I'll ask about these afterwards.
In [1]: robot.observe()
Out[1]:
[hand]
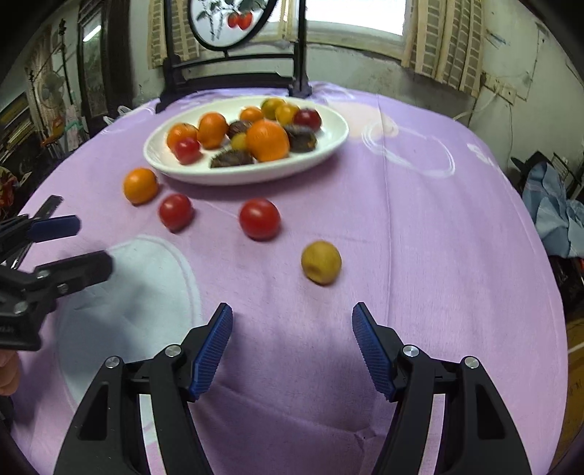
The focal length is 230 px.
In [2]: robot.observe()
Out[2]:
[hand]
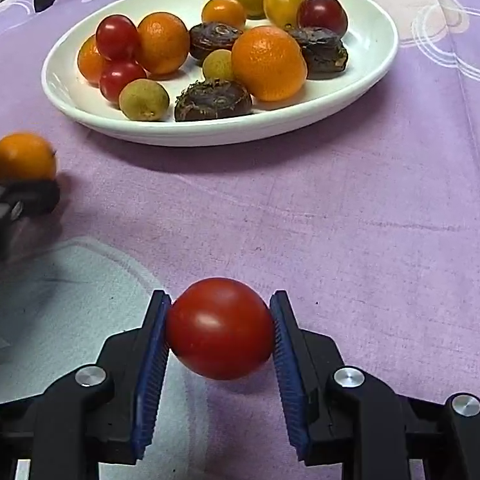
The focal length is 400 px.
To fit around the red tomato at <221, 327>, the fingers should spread 3.1 centimeters.
